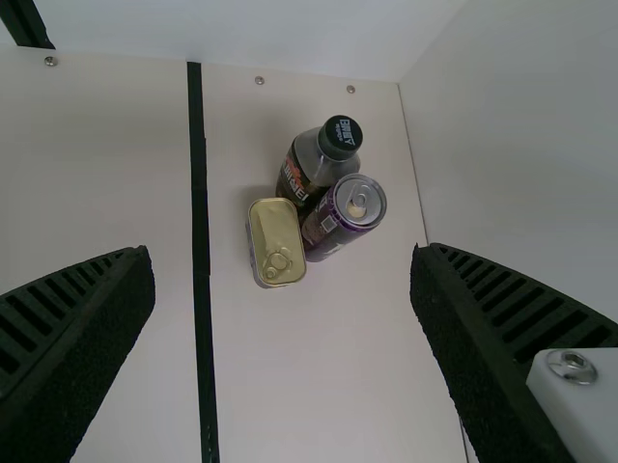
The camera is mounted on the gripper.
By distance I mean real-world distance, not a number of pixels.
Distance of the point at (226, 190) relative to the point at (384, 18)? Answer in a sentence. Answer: It's about 11.7 in.
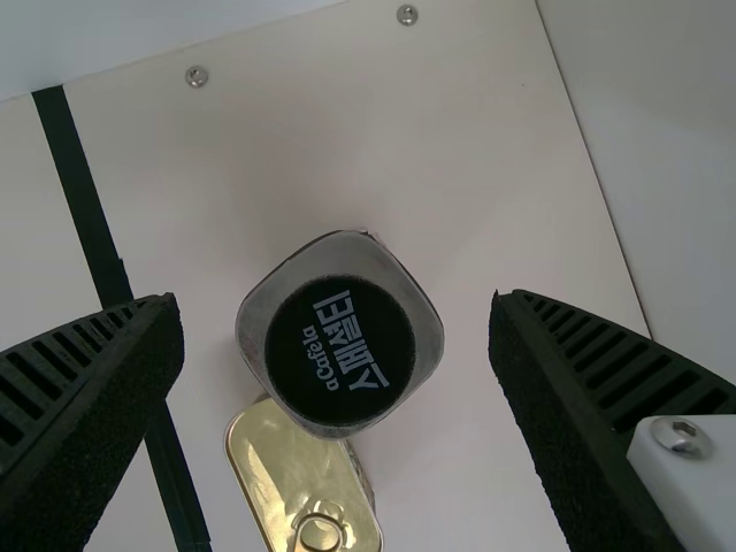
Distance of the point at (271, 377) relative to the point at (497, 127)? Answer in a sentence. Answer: It's about 9.5 in.
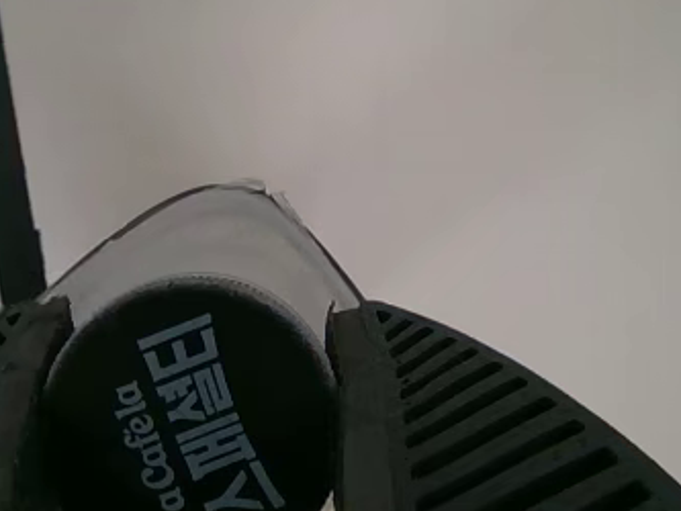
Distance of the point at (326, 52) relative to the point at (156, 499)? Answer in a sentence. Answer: It's about 10.5 in.
